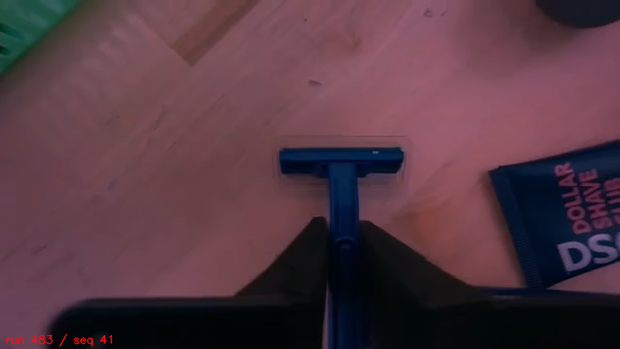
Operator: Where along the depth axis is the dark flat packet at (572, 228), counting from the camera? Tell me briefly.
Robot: That's 10.0cm.
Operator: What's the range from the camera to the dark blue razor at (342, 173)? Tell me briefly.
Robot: It's roughly 9.7cm from the lens.
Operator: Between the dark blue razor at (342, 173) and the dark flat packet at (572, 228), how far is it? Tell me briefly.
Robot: Close to 7.8cm.
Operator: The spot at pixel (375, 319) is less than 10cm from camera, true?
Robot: yes
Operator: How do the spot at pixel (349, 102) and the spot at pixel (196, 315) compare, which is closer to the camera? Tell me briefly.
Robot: The spot at pixel (196, 315), I think.
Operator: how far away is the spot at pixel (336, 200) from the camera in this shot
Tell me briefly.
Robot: That's 9.6cm.
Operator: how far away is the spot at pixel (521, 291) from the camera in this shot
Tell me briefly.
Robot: It's roughly 10.7cm from the lens.
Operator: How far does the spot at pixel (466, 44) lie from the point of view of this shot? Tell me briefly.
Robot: 11.0cm.
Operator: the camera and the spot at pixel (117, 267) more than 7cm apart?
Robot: yes
